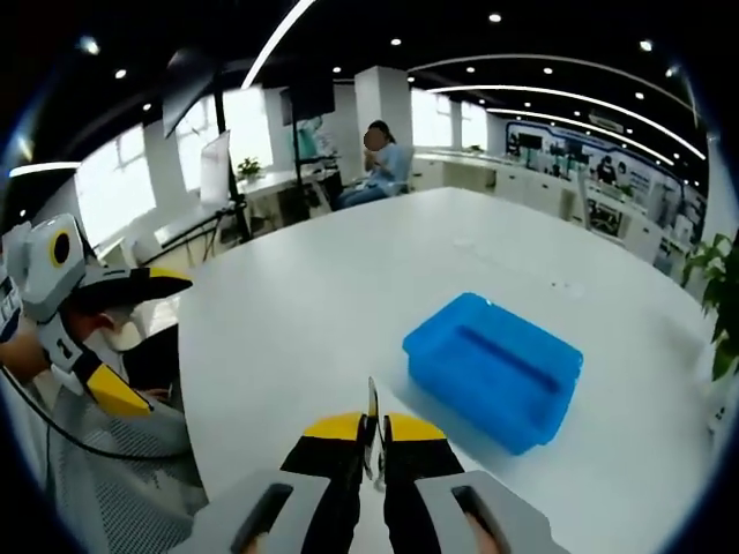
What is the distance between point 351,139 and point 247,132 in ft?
6.494

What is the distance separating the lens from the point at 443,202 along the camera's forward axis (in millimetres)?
822

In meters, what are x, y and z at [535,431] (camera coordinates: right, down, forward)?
(0.125, 0.106, 0.135)

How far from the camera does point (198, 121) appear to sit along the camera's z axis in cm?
240.4

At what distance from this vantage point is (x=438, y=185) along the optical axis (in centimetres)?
289.5

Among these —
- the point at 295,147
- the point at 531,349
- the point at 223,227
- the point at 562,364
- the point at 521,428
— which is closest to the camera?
the point at 521,428

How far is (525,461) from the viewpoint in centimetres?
15.3

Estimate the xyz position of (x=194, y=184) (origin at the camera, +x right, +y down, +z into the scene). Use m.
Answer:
(-2.886, -1.780, 2.880)

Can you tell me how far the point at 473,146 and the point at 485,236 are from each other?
5228mm

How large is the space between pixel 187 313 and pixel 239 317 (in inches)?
5.71

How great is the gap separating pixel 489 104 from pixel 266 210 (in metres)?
6.047

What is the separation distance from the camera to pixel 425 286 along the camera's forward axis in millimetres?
392

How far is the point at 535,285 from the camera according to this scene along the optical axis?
37.3 cm

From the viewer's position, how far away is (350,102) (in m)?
3.610

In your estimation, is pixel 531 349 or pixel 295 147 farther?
pixel 295 147

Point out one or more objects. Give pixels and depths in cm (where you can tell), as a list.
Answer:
- tweezers (373, 423)
- container (491, 368): 24.6 cm

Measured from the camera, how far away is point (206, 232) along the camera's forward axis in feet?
10.543

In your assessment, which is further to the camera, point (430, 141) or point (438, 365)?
point (430, 141)
